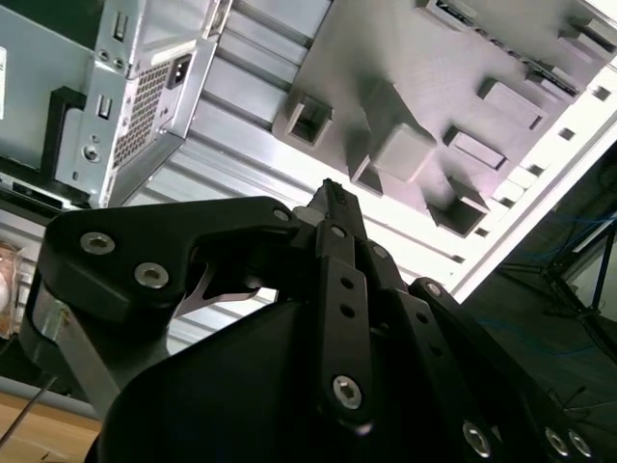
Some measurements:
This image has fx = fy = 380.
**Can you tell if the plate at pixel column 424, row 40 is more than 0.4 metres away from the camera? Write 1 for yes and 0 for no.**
0

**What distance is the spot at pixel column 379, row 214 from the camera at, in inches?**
15.5 inches

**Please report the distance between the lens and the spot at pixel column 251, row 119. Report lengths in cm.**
34.9 centimetres

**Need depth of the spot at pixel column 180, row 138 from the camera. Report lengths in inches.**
13.8 inches

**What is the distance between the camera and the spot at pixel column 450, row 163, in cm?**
35.5 centimetres

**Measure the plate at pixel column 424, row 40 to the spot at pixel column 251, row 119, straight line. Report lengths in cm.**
16.1 centimetres

